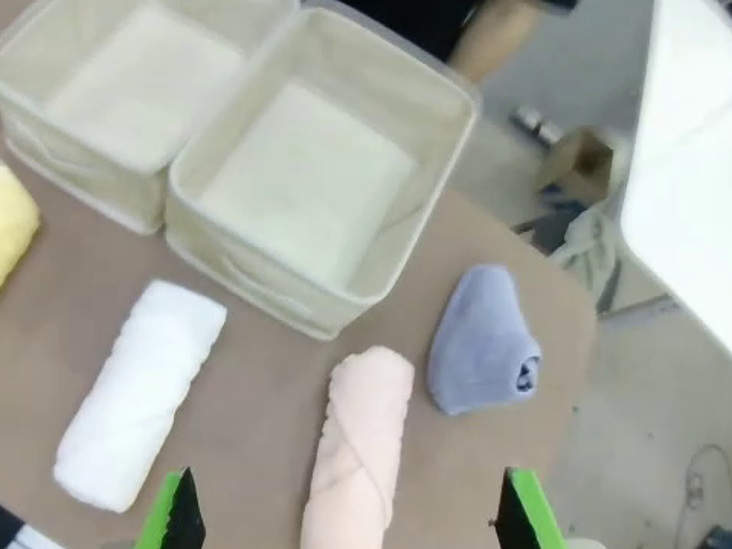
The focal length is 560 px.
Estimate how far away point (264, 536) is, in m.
0.548
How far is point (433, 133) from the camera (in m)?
0.609
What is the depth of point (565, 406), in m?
0.695
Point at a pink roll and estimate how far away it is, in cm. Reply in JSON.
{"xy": [359, 453], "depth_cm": 52.6}
